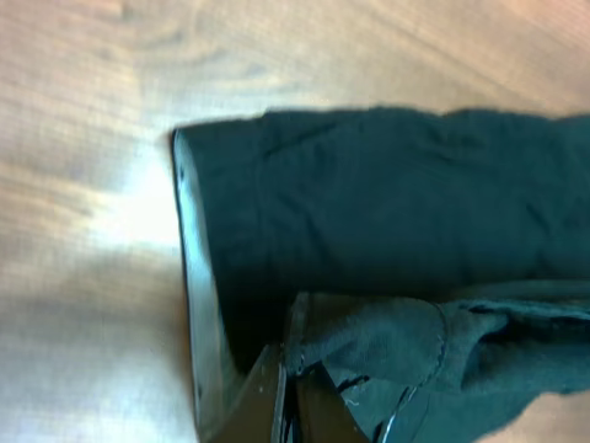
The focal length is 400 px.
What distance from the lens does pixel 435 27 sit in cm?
37.6

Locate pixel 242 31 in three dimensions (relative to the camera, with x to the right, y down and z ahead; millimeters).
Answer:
(-39, -140, 294)

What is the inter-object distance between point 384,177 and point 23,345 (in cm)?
27.8

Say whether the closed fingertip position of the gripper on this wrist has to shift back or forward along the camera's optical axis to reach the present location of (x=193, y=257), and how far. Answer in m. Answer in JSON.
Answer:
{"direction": "forward", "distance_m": 0.174}

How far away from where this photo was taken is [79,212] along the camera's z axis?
0.246 metres

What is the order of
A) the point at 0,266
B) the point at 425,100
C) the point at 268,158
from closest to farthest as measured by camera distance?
the point at 0,266
the point at 268,158
the point at 425,100

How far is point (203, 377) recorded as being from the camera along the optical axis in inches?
10.57

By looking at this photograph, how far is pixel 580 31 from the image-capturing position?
1.554ft

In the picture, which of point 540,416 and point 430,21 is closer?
point 430,21

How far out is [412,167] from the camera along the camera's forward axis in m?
0.348

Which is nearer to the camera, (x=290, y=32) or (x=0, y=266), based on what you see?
(x=0, y=266)

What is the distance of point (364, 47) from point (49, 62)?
0.777 feet

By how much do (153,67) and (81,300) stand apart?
15.9cm

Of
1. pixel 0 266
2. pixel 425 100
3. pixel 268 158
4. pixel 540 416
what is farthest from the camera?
pixel 540 416

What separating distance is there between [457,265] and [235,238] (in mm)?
210

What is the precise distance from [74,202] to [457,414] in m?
0.359

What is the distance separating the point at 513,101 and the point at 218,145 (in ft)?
1.071

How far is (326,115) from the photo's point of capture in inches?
12.61

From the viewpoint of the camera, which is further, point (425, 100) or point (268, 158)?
point (425, 100)

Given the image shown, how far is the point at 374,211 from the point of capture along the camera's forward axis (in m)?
0.329

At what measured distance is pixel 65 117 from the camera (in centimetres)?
24.3

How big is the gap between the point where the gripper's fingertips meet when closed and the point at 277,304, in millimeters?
199

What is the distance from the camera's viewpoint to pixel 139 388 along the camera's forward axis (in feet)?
0.850

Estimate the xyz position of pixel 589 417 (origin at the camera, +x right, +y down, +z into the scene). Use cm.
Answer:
(34.8, 23.2, 46.9)

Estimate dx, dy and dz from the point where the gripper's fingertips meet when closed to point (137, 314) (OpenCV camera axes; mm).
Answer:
(-102, 27, 164)

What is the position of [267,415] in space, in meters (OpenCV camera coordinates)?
(-0.004, 0.030, 0.061)

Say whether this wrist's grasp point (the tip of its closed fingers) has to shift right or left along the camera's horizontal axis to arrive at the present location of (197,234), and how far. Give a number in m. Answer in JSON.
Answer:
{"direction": "left", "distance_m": 0.064}
